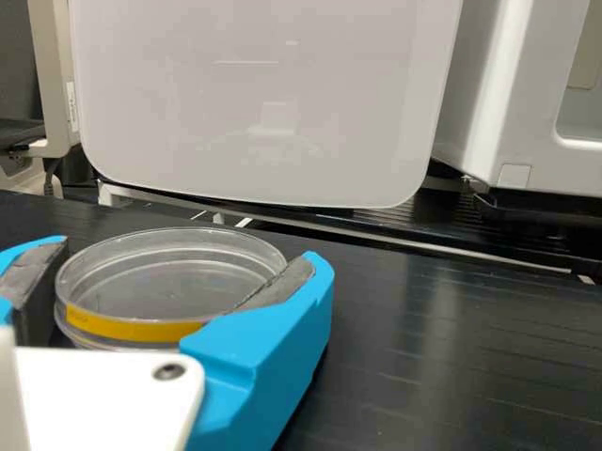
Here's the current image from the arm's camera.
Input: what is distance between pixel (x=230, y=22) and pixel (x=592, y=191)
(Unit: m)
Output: 0.279
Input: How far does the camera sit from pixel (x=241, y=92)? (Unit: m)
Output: 0.323
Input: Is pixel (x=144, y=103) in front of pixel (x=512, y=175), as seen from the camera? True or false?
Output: False
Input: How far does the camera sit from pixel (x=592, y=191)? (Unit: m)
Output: 0.291
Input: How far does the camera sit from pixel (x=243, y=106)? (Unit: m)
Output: 0.326
